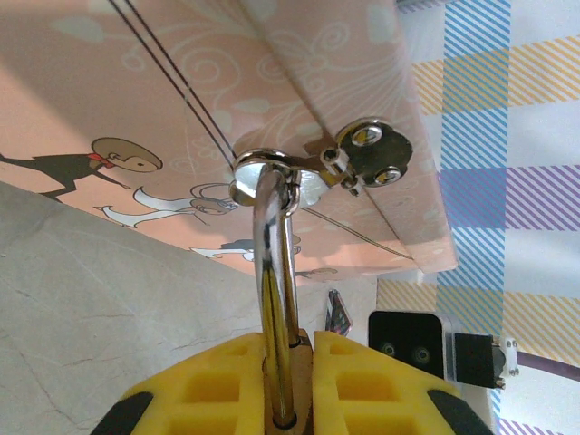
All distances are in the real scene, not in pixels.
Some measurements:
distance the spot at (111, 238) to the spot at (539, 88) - 58.1 centimetres.
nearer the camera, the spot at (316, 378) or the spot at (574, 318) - The spot at (316, 378).
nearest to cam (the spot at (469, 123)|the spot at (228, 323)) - The spot at (228, 323).
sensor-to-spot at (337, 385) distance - 6.6 centimetres.
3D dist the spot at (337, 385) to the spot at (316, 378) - 0.5 centimetres.
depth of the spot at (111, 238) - 14.7 centimetres.
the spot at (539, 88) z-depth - 49.1 centimetres.
